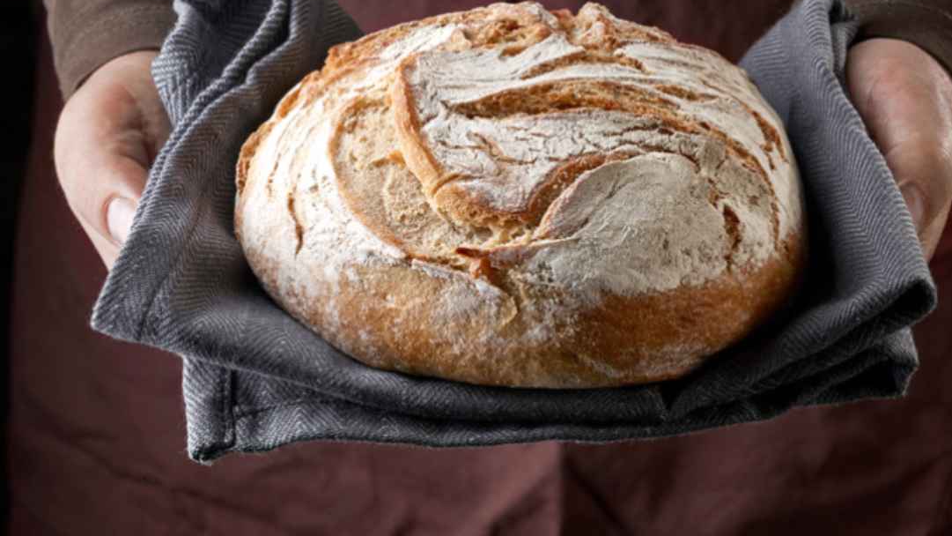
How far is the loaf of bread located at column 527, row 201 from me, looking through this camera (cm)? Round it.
77 cm
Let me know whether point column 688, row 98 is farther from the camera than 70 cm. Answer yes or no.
Yes
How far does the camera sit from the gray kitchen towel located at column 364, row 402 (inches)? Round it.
30 in
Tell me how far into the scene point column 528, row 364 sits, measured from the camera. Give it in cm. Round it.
77 cm
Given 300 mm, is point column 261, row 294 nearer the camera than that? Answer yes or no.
No
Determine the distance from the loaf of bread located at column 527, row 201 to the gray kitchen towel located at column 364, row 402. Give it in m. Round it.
0.11 m
